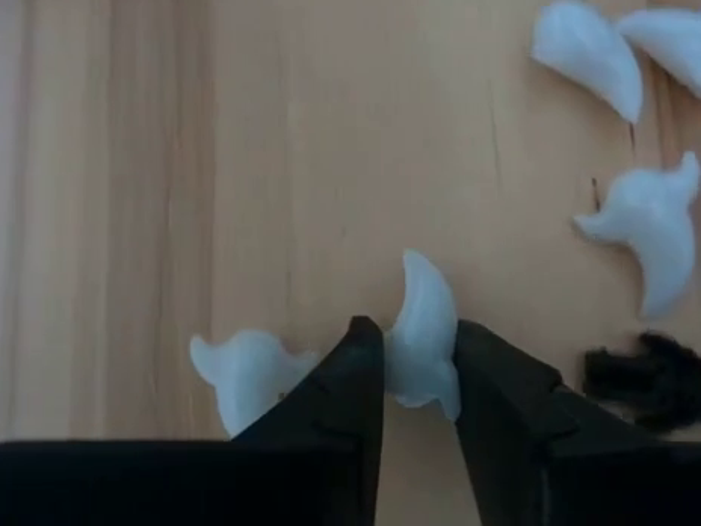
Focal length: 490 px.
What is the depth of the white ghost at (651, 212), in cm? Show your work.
Actual size ≈ 2.4 cm
Edges: (624, 174), (692, 269)
Size in pixels = √((692 - 624)² + (269 - 174)²) = 117 px
Depth = focal length · actual size / size in pixels = 490 · 2.4 / 117 = 10.1 cm
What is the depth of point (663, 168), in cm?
10.9
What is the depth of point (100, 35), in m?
0.123
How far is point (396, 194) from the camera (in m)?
0.112
